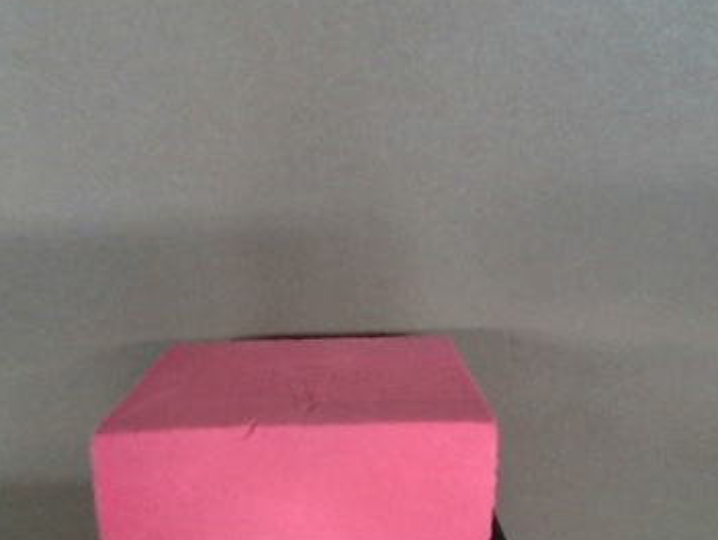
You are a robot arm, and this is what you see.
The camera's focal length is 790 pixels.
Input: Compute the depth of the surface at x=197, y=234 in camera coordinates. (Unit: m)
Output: 0.190 meters
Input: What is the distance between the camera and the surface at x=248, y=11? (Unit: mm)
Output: 180 millimeters
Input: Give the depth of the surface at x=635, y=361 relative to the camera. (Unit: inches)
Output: 7.7 inches
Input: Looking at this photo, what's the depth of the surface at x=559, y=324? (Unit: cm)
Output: 19.4 centimeters
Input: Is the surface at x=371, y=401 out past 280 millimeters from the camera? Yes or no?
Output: No
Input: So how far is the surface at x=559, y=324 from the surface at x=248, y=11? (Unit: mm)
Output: 105 millimeters
